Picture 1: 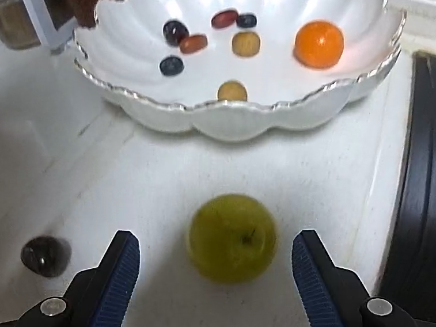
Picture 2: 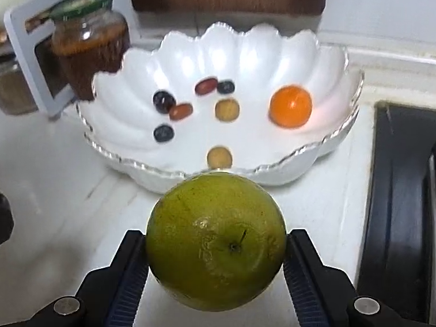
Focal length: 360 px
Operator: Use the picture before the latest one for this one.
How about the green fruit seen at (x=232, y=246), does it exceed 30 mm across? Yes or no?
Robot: yes
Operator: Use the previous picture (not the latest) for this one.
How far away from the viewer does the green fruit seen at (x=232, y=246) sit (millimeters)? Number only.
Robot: 164
